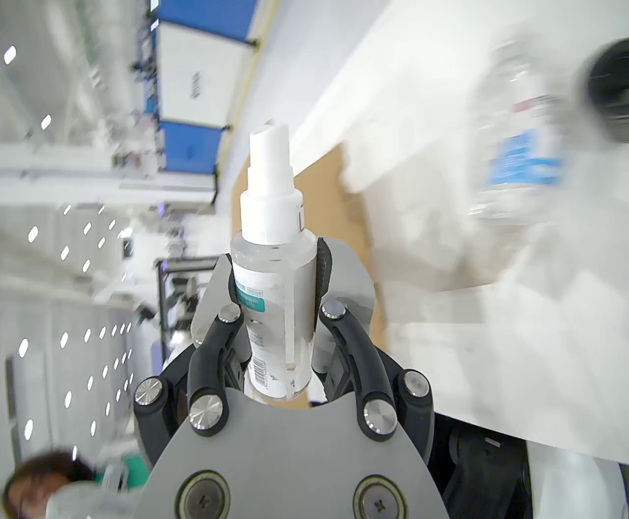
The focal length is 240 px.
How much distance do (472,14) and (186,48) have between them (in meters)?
3.38

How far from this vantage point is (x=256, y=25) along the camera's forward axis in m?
2.40

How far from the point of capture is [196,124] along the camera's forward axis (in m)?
3.62

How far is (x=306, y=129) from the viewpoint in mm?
569

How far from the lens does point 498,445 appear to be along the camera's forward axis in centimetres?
51.7

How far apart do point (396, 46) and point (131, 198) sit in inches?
195.33

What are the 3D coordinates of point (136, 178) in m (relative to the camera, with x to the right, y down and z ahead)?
(-2.902, -1.263, 4.068)

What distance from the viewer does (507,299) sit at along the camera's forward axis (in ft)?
0.78

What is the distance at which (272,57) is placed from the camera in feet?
7.40

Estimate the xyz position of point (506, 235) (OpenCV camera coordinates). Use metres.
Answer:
(0.215, -0.016, 0.235)

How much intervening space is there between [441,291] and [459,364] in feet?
0.30

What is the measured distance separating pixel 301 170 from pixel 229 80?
327.2 centimetres

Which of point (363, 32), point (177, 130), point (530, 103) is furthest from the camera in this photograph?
point (177, 130)

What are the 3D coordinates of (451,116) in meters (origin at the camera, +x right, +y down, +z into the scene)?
(0.183, -0.165, 0.276)

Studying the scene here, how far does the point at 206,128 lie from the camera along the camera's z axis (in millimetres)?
3719

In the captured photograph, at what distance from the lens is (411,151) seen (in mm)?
329

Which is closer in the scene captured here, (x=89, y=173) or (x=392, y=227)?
(x=392, y=227)

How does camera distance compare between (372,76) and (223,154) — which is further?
(223,154)

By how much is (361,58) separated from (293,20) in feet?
7.04

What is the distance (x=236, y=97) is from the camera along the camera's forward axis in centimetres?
327.3

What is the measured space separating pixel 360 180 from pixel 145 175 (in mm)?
4897

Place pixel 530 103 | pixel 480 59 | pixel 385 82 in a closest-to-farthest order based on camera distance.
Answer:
pixel 530 103, pixel 480 59, pixel 385 82

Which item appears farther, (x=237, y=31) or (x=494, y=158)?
(x=237, y=31)
